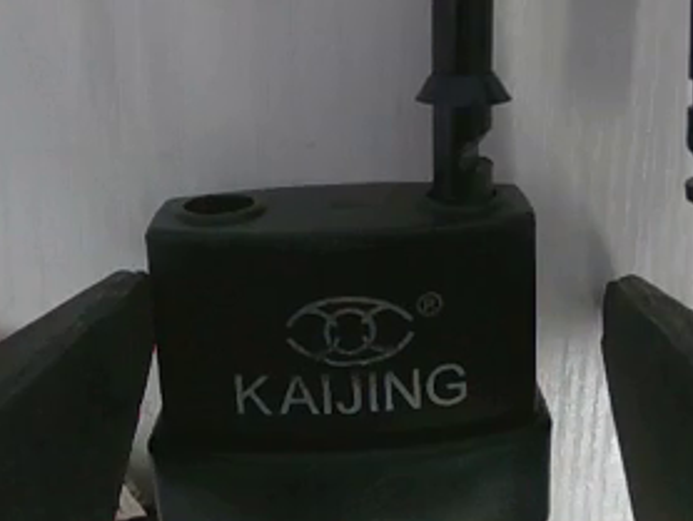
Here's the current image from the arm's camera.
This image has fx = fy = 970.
From the lens, the surface at (61, 183) is about 153 mm away.
The camera sees the surface at (514, 253) at a depth of 125 mm.
The Euclidean distance from the surface at (489, 509) to the surface at (499, 464) measures 7 mm.
The surface at (307, 437) and the surface at (397, 175) sit about 41 mm from each other.
The distance of the surface at (514, 253) from the surface at (61, 183) is about 73 mm.
